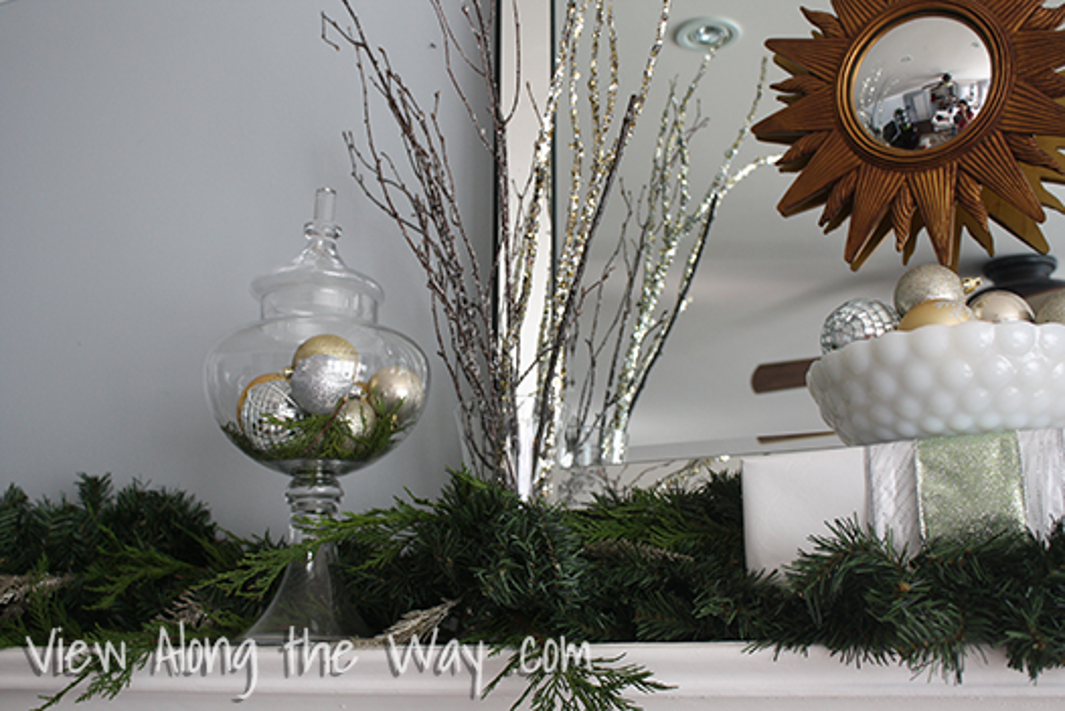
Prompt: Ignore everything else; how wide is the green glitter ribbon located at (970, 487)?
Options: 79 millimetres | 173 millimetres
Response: 79 millimetres

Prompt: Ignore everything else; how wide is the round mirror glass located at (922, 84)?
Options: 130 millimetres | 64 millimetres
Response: 130 millimetres

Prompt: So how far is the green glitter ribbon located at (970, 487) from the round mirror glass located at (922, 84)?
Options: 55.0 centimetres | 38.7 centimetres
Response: 38.7 centimetres

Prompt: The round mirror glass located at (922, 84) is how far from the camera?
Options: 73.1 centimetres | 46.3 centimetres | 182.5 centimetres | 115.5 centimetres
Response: 115.5 centimetres

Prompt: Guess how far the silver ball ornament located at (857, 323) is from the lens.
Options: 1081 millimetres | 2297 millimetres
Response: 1081 millimetres

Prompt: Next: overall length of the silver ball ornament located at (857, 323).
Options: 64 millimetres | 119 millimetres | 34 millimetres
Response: 64 millimetres

